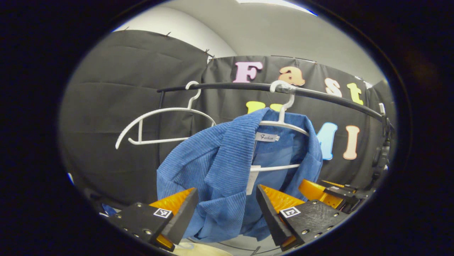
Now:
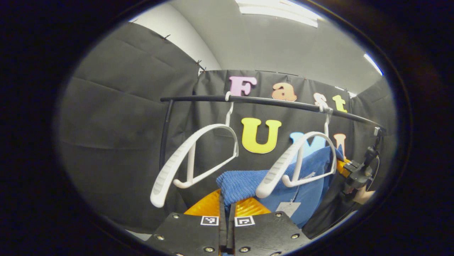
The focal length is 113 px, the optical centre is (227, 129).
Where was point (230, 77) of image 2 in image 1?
[236, 63]
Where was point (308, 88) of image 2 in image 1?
[319, 73]
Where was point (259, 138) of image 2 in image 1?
hidden
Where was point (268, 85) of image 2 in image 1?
[275, 69]
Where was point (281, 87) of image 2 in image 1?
[289, 71]
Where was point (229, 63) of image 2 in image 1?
[242, 49]
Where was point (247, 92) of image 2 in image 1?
[252, 76]
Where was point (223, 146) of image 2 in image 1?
hidden
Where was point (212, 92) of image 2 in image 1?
[220, 78]
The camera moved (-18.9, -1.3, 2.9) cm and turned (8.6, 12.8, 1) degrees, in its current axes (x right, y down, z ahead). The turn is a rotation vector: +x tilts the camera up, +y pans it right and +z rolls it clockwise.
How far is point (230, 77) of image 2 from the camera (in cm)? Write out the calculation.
Match in image 1: (236, 63)
Lens distortion: too large to triangulate
Depth ~ 112.9 cm
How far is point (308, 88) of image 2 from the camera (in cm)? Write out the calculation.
Match in image 1: (319, 73)
Lens distortion: too large to triangulate
Depth ~ 95.2 cm
